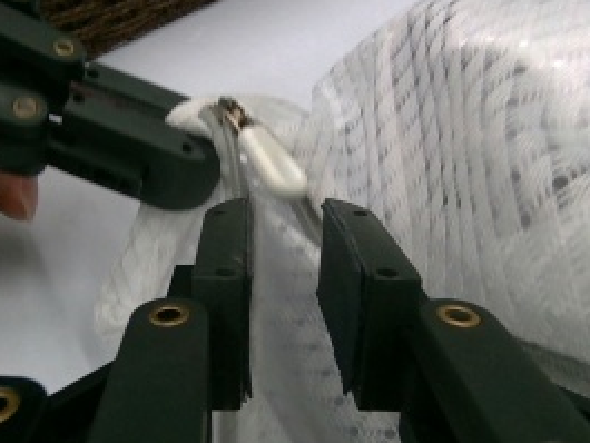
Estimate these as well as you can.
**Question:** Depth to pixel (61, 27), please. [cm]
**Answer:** 23.3 cm

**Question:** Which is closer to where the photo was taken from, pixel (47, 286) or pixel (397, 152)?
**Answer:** Pixel (397, 152)

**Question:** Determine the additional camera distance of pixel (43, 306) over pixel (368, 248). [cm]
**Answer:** 7.4 cm

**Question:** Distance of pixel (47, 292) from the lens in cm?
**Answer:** 16.2 cm

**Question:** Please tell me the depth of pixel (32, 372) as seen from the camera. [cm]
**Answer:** 14.4 cm

